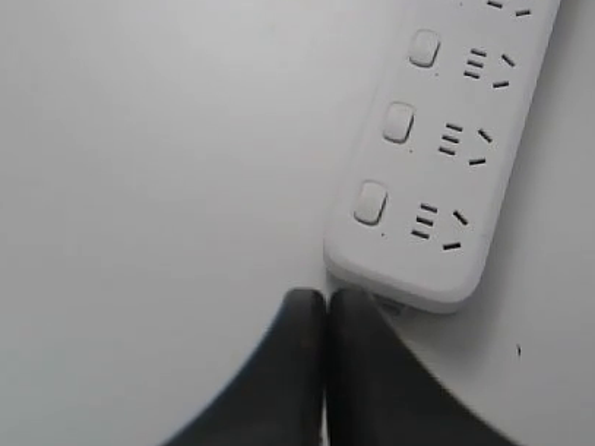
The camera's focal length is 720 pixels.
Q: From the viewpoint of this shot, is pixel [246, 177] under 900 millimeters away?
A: Yep
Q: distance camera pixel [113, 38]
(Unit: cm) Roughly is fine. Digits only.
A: 39
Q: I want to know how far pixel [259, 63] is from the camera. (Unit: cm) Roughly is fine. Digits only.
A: 38
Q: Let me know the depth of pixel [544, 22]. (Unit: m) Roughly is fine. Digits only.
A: 0.34
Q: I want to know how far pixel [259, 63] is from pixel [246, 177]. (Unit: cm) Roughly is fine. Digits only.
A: 6
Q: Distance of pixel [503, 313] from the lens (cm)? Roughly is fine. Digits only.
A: 33
